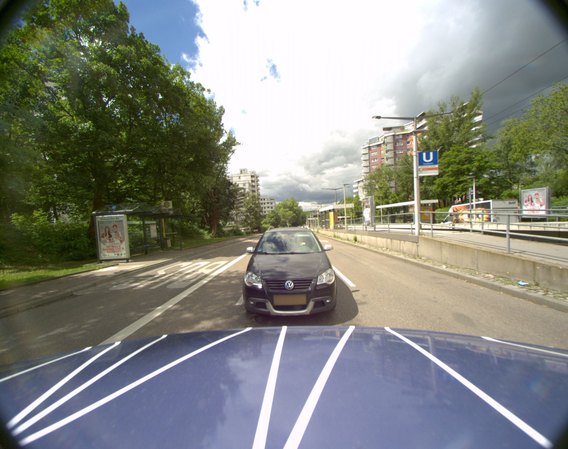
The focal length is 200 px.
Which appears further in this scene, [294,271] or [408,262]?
[408,262]

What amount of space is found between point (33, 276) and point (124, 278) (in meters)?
4.88

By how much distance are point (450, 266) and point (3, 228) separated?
830 inches

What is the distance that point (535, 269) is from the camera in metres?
3.94

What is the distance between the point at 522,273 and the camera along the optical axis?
4109mm

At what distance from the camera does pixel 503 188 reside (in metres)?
42.0

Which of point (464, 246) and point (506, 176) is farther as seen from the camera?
point (506, 176)

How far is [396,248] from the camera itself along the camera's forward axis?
904 centimetres

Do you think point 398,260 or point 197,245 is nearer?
point 398,260

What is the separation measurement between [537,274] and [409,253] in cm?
427

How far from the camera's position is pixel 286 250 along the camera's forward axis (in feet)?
19.5

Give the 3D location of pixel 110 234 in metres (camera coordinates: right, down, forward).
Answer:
(-7.91, 0.33, 9.04)

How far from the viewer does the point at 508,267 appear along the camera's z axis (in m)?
4.39

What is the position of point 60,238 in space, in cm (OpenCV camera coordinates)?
(-1307, 69, 1159)

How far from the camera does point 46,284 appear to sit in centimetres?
613

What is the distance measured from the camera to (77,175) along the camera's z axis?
1113cm

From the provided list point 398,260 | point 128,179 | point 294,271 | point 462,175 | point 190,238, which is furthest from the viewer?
point 462,175

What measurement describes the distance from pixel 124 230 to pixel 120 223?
1.20 feet

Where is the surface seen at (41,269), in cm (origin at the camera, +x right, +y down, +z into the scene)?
(-1117, 198, 913)

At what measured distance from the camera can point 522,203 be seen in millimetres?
13499

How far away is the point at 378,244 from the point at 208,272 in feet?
28.7

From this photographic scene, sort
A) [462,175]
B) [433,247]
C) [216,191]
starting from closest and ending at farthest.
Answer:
1. [433,247]
2. [216,191]
3. [462,175]

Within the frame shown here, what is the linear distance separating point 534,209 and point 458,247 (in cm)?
1304
